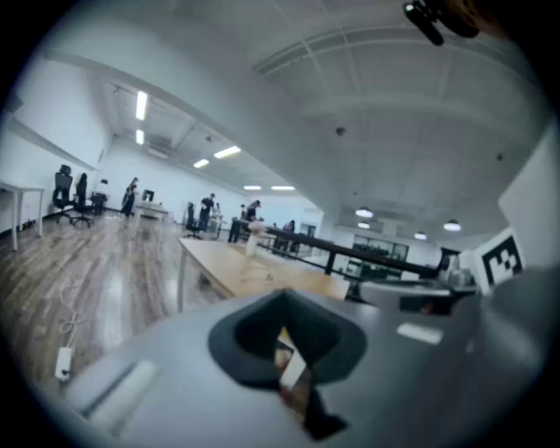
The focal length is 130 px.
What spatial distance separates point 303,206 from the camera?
5289 millimetres

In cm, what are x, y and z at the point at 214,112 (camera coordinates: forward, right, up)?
(124.9, -83.0, 139.7)

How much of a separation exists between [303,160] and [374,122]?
5.772ft

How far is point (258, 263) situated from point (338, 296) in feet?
1.768

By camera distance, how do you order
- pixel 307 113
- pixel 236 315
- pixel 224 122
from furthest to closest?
pixel 307 113, pixel 224 122, pixel 236 315

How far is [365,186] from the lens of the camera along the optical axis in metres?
3.952

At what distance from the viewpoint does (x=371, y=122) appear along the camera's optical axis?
1950mm

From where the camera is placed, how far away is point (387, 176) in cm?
310.9

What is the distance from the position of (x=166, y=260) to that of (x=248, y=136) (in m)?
2.553

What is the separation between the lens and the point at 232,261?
0.784 metres

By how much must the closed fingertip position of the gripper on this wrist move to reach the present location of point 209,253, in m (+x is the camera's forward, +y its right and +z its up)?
(0.688, -0.482, -0.141)

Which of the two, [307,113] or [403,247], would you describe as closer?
[307,113]

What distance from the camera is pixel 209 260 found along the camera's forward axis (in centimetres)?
68.2

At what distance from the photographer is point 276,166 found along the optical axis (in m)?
2.415

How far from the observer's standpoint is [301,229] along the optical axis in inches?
205.54

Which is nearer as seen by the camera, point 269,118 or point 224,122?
point 224,122

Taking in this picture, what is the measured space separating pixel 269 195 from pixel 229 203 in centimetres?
181.3

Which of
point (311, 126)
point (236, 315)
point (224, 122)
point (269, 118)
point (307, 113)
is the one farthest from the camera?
point (311, 126)

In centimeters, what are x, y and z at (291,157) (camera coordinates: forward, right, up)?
(259.6, 22.1, 141.4)

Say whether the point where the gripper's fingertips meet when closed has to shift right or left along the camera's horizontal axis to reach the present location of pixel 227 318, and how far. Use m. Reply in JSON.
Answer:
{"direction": "left", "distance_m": 0.035}

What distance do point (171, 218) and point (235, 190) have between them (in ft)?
10.017

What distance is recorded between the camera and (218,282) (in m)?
0.494

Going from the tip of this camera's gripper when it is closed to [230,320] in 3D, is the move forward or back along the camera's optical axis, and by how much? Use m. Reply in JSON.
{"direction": "back", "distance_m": 0.056}

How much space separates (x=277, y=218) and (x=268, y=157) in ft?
11.218

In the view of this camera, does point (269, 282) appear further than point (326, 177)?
No

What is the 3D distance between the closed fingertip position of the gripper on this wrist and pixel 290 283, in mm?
620

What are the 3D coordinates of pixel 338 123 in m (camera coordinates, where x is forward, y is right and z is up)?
(2.264, 1.202, 2.124)
